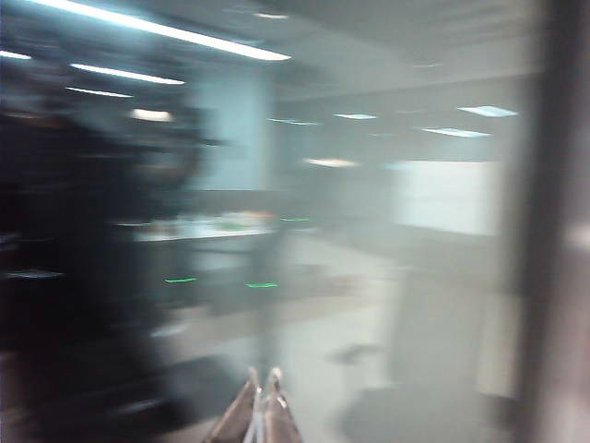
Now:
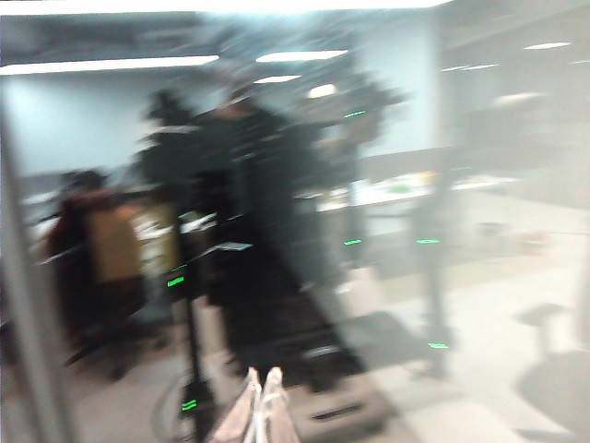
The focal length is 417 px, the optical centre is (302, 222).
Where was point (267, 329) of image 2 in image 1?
[65, 380]
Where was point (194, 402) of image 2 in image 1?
out of view
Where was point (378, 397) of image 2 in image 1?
out of view
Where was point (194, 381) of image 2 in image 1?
out of view
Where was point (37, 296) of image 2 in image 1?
out of view
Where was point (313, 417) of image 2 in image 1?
out of view
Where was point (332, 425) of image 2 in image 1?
out of view
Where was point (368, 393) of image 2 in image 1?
out of view
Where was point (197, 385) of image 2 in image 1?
out of view
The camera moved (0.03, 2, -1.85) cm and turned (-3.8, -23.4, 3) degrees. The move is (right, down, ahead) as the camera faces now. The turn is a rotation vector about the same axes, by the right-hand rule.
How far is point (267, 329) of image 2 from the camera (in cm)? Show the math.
Same point in image 1: (65, 380)
Lens distortion: small
Without the rotation = (65, 380) rotated by (3.8, 23.4, -3) degrees = (266, 338)
Parallax in y = 338 − 329 = 9 px, too small to triangulate
Estimated depth ≈ 137.0 cm
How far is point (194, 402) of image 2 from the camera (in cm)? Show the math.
Same point in image 1: out of view, so can't triangulate
Estimated depth ≈ 93.4 cm
